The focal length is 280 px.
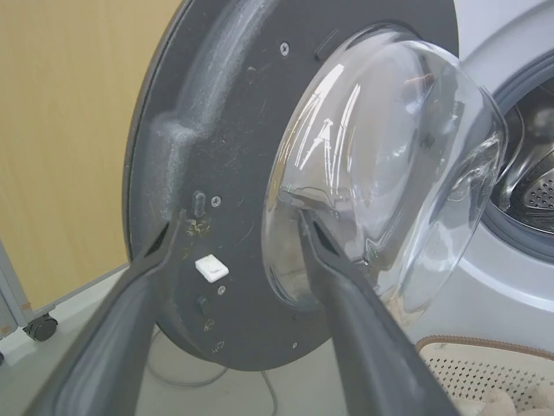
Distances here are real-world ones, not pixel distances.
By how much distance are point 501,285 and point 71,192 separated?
2.948ft

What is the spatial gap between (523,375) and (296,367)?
43.2 cm

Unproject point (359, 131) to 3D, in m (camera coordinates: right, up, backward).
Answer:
(0.059, 0.055, -0.211)

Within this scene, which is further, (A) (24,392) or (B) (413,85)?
(A) (24,392)

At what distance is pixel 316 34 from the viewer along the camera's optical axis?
198mm

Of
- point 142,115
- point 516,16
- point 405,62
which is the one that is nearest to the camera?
point 142,115

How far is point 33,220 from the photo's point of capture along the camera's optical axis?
54.8cm

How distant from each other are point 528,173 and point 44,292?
1259mm

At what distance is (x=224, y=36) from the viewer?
16.3 cm

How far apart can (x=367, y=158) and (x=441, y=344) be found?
494 mm

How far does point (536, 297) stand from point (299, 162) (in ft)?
1.89

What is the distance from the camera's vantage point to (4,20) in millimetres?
400

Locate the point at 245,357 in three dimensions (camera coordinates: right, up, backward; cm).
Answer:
(-3.0, -14.3, -26.9)

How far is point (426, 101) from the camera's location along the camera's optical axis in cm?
23.4

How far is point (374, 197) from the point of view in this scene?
23.5cm

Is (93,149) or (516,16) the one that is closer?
(516,16)

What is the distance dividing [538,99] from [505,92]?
1.328 feet

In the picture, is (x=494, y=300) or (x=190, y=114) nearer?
(x=190, y=114)

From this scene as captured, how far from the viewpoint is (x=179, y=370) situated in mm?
633

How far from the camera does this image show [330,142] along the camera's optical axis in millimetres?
204

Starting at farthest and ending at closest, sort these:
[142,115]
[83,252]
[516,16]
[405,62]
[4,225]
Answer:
[83,252] → [4,225] → [516,16] → [405,62] → [142,115]

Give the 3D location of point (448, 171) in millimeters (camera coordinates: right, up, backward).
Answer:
(155, 33, -268)

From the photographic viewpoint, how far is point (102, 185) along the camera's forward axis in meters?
0.66
